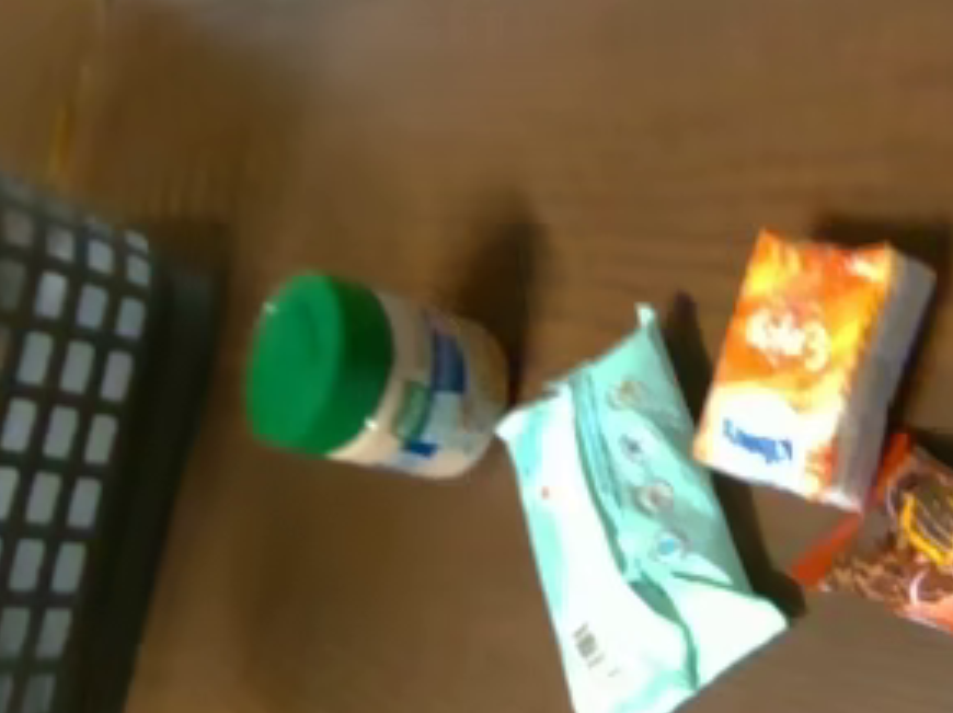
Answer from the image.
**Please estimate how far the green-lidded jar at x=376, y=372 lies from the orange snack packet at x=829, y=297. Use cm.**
About 16 cm

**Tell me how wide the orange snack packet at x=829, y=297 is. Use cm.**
About 5 cm

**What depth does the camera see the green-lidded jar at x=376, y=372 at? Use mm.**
About 372 mm

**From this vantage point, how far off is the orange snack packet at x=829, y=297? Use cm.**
About 29 cm

